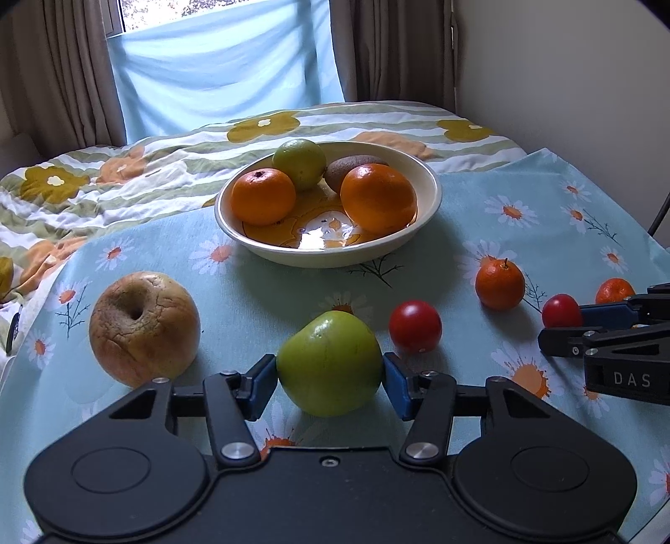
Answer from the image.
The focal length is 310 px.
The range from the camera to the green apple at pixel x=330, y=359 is 12.7 cm.
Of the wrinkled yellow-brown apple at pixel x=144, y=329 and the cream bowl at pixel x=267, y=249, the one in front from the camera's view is the wrinkled yellow-brown apple.
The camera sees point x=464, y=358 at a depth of 18.0 cm.
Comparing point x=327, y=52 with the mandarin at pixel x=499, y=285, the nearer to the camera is the mandarin at pixel x=499, y=285.
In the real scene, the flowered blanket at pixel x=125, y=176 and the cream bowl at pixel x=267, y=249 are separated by 108.4 cm, point to point.
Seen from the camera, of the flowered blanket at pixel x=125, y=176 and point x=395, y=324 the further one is the flowered blanket at pixel x=125, y=176.
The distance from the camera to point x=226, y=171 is 82.0 cm.
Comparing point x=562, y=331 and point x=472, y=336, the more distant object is point x=472, y=336.
